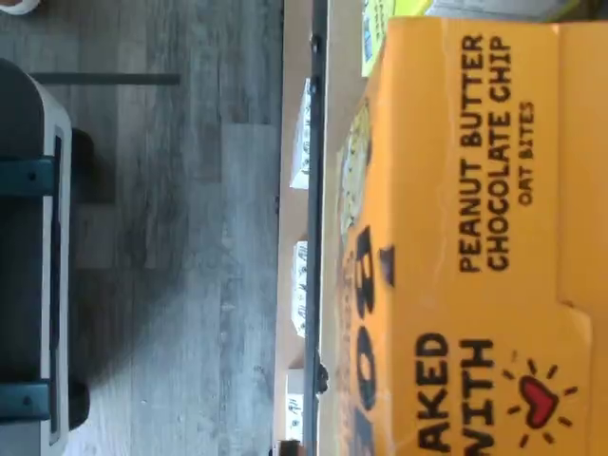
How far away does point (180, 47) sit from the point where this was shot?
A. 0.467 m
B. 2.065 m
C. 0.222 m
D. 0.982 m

D

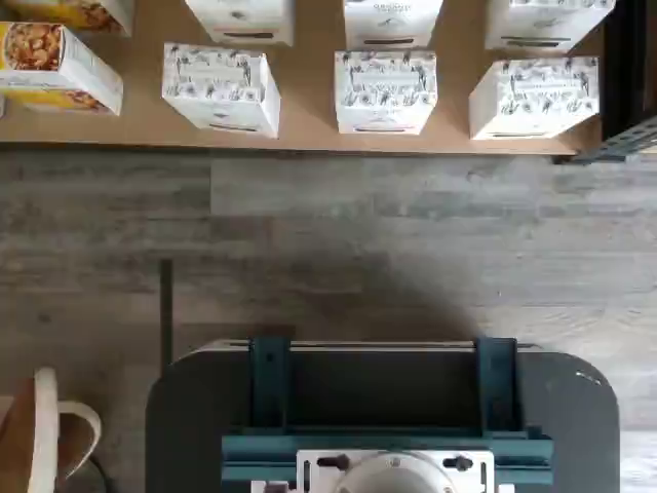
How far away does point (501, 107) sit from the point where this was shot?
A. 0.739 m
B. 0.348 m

A

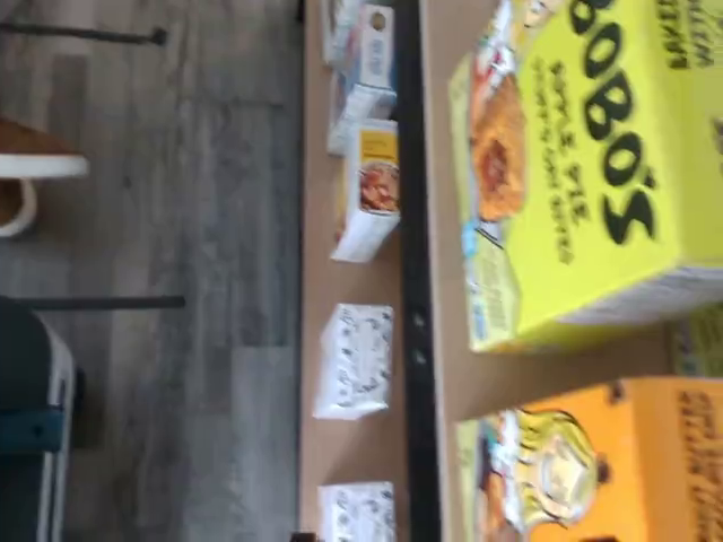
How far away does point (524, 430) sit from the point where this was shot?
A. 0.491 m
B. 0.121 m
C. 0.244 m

C

